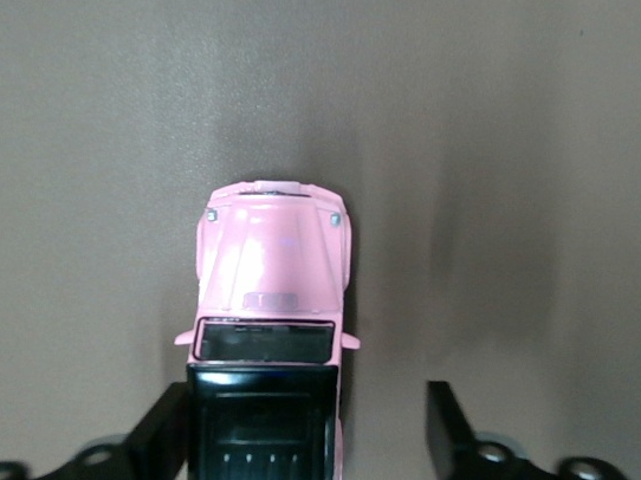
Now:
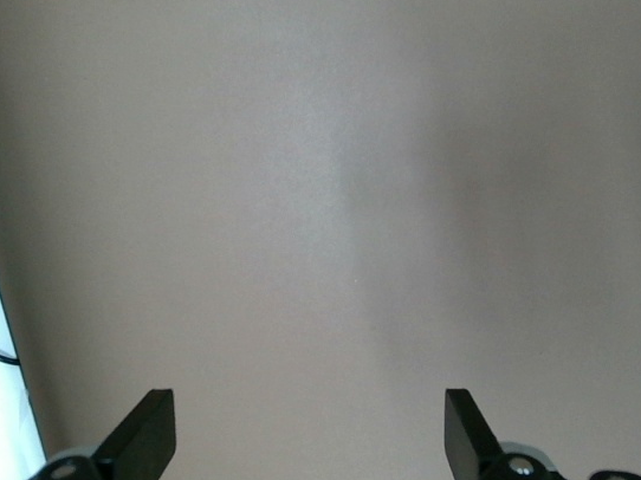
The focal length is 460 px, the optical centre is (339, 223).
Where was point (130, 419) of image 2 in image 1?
on the gripper
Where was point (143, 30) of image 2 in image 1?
out of view
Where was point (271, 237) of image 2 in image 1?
out of view
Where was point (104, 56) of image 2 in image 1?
out of view
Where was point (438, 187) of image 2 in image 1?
out of view
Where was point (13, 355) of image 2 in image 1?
out of view
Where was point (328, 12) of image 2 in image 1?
[95, 143]
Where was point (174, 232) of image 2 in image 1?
out of view
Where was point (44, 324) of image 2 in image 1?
out of view
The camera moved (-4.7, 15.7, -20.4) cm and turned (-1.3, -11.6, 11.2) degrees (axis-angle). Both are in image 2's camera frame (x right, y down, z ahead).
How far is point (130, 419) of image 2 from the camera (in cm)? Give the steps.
Match in image 1: it moves with the camera, so can't triangulate
Depth by eye ≈ 12.8 cm
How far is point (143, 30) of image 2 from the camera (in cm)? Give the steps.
Match in image 1: out of view, so can't triangulate
Depth by eye ≈ 39.8 cm
